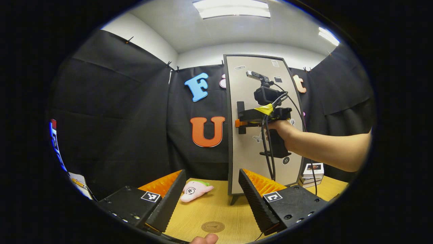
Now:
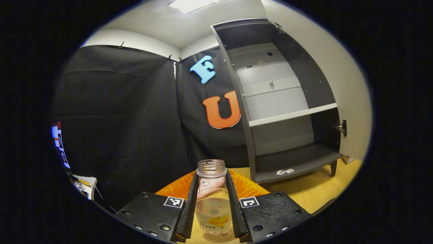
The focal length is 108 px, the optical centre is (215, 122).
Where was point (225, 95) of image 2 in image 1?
[212, 118]
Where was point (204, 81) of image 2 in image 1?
[196, 99]
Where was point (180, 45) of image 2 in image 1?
[181, 49]
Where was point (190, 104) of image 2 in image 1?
[178, 118]
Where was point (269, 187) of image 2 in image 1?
[238, 198]
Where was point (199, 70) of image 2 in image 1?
[193, 86]
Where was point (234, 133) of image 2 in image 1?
[214, 153]
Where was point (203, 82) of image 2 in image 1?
[194, 100]
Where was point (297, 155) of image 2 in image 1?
hidden
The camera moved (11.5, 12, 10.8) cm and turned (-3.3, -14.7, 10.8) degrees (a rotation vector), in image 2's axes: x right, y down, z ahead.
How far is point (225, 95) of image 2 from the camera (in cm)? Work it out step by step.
Same point in image 1: (212, 118)
Lens distortion: too large to triangulate
Depth by eye ~ 77.2 cm
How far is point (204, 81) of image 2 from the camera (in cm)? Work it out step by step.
Same point in image 1: (196, 99)
Lens distortion: too large to triangulate
Depth by eye ~ 87.9 cm
